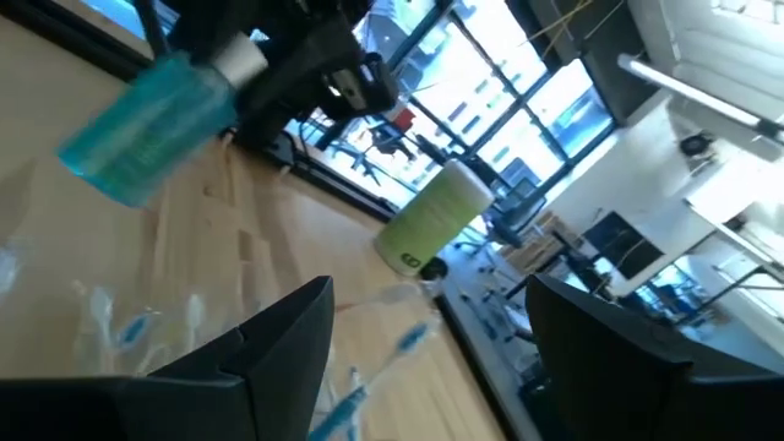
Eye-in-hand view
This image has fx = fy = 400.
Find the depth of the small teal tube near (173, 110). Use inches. 6.4
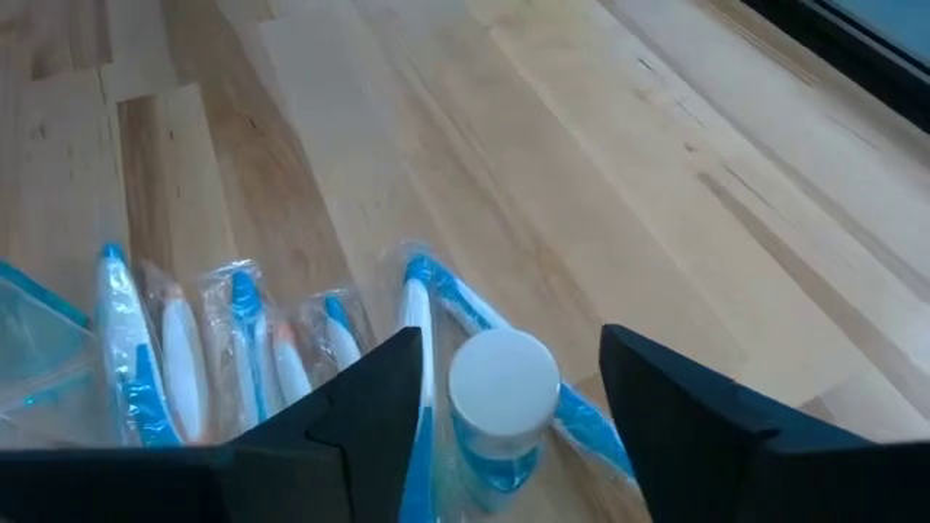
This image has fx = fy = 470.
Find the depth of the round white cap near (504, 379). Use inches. 3.5
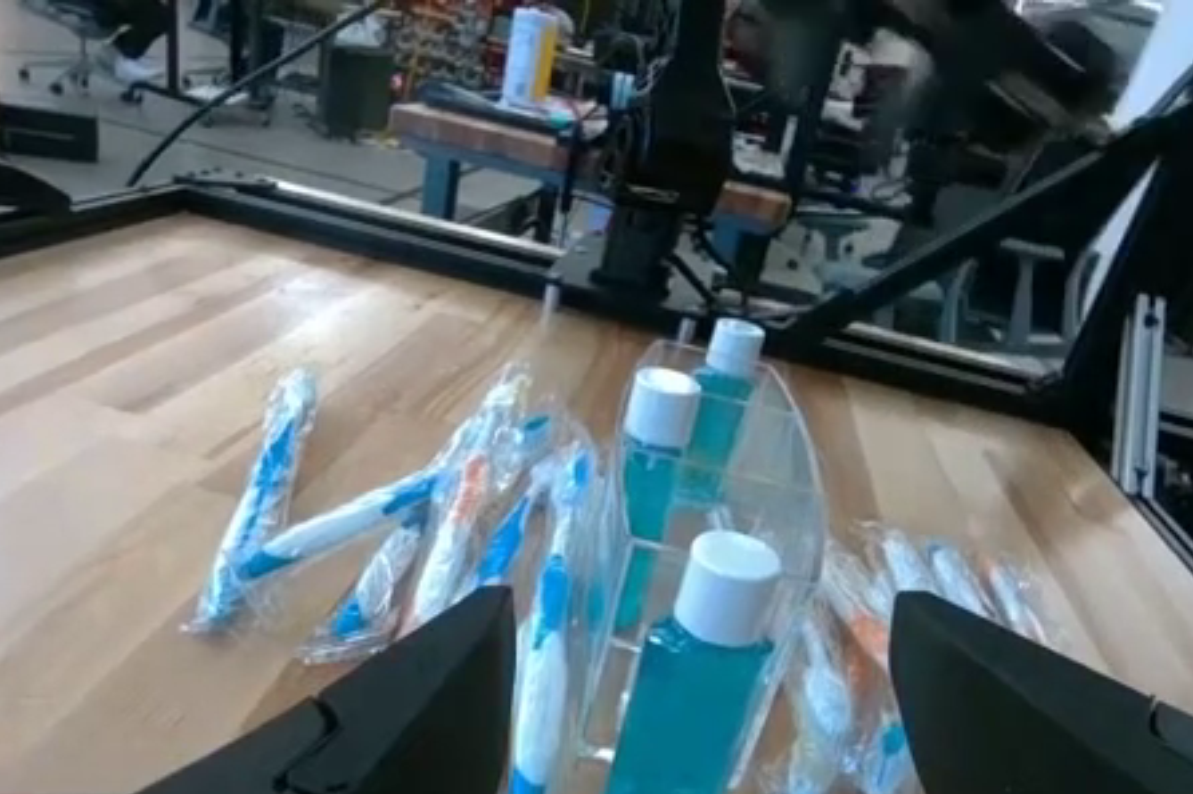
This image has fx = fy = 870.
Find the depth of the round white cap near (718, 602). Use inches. 8.6
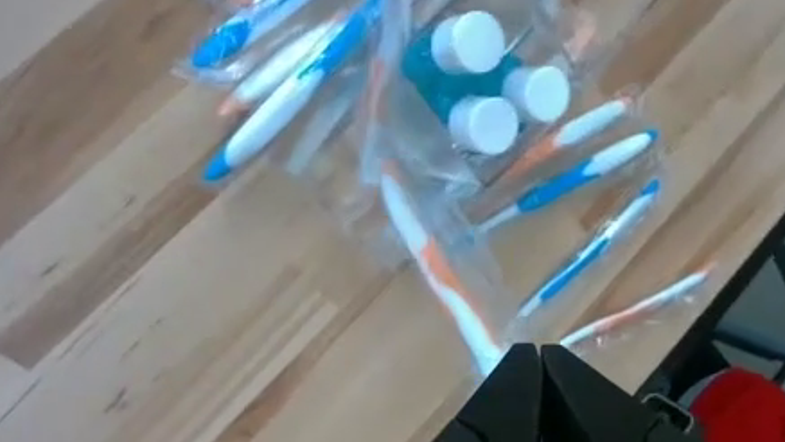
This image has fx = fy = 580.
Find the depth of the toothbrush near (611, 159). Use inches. 15.0
